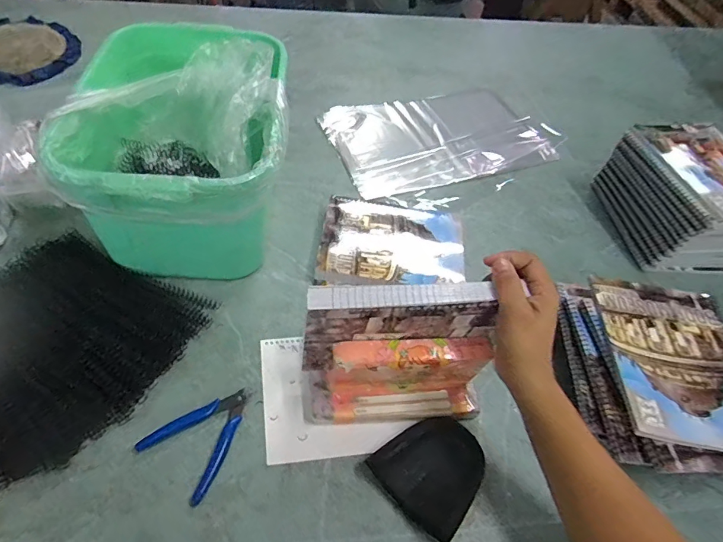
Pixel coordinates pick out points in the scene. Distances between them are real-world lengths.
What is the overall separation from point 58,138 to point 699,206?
0.813m

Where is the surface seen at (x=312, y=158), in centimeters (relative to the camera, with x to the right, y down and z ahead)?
(-8.9, -19.8, 76.8)

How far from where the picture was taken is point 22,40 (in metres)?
0.864

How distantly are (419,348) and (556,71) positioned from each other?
1012 millimetres

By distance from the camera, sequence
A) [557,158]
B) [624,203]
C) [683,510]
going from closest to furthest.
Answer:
[683,510] < [624,203] < [557,158]

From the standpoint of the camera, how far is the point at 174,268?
54.8 centimetres

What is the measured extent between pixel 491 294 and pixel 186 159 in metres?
0.474

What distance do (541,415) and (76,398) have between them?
1.506ft

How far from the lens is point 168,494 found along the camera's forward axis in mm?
421

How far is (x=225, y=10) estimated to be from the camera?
117.2 centimetres

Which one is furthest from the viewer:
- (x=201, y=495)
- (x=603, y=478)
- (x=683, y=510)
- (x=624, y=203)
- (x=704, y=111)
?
(x=704, y=111)

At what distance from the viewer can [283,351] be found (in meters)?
0.532

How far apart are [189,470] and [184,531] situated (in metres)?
0.055

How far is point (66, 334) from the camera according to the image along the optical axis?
1.510ft

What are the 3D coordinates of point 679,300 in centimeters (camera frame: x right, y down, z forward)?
(39.3, 3.7, 58.6)

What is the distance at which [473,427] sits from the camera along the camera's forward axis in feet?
1.648

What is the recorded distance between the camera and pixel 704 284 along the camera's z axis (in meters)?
0.734

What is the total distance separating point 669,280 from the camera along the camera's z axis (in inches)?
27.71

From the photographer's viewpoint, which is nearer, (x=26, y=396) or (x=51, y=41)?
(x=26, y=396)

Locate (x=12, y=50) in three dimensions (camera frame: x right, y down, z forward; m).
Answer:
(-0.712, -0.449, 0.843)

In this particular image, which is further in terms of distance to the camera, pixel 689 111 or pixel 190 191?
pixel 689 111

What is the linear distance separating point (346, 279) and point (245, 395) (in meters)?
0.192

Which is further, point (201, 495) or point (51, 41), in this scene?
point (51, 41)
